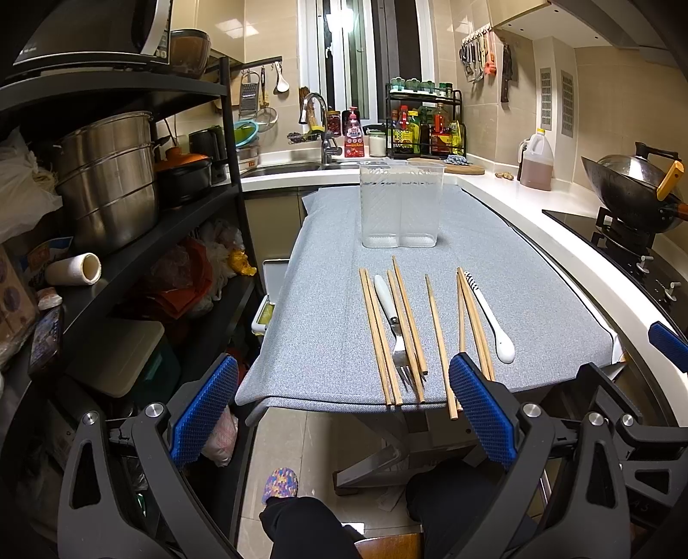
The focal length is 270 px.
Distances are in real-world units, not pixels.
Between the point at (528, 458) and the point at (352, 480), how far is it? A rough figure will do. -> 0.79 meters
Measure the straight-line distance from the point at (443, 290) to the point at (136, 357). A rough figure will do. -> 0.64 meters
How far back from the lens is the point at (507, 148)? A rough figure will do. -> 0.87 meters
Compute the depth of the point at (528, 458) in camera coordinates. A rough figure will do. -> 0.04 meters
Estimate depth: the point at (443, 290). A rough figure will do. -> 0.36 meters
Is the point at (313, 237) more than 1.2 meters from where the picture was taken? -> nope
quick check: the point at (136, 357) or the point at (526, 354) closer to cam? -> the point at (526, 354)
